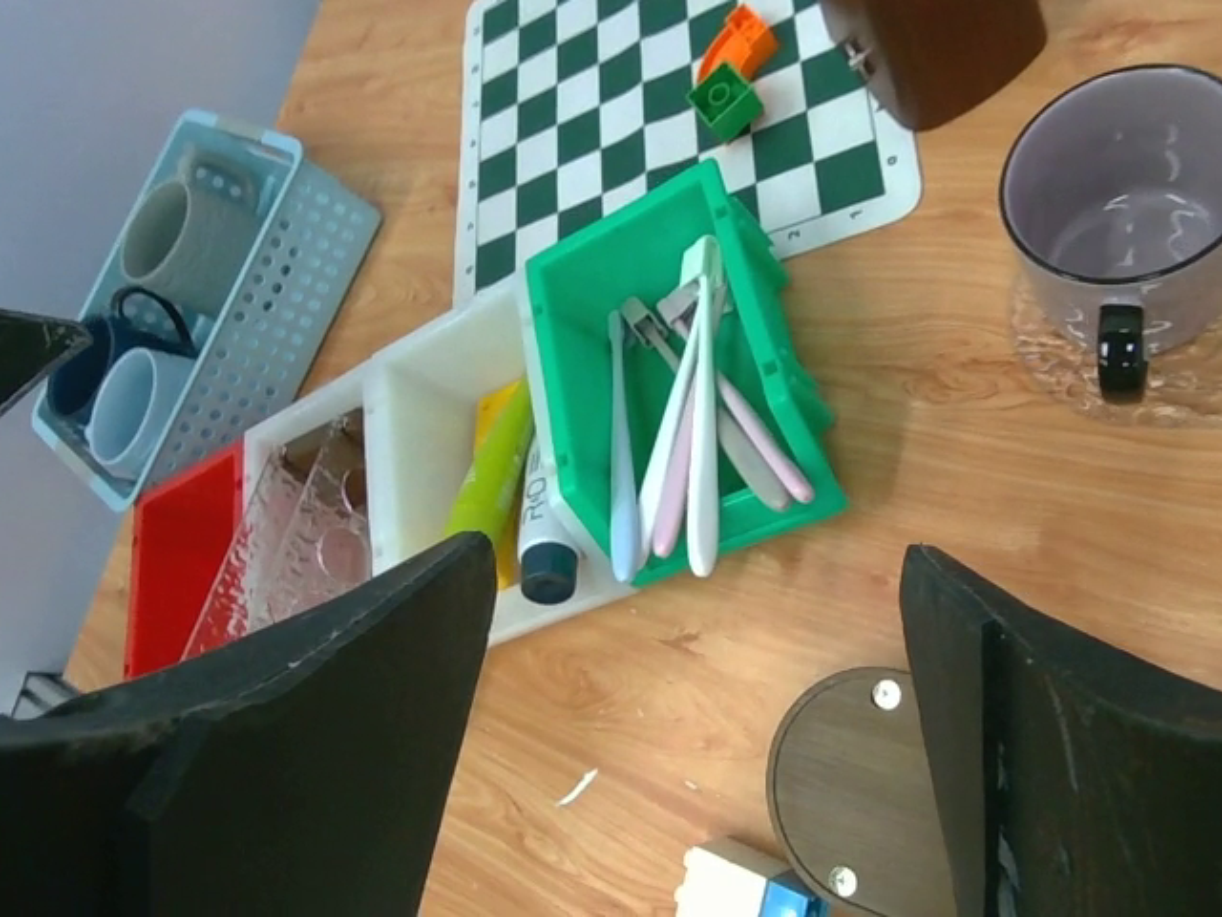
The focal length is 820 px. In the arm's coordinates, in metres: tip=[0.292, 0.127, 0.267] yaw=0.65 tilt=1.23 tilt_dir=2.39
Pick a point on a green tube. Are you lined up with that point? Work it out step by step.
Green tube: at (489, 488)
Where the gripper would land, going straight down: (973, 651)
Error right in the picture ≈ -0.230 m
Error up in the picture ≈ 0.089 m
Picture right, in the arm's axes = (cos(yaw), sin(yaw)) = (cos(0.65), sin(0.65)) = (0.796, 0.605)
Picture up, in the arm's axes = (-sin(yaw), cos(yaw)) = (-0.605, 0.796)
Move = error right · picture right + error up · picture up = -0.230 · (0.796, 0.605) + 0.089 · (-0.605, 0.796) = (-0.237, -0.068) m
New position = tip + move = (0.292, 0.127) + (-0.237, -0.068) = (0.055, 0.059) m
Length of the move = √((-0.237)² + (-0.068)²) = 0.247 m
Lined up (within 0.02 m)? 0.247 ≥ 0.02, so no
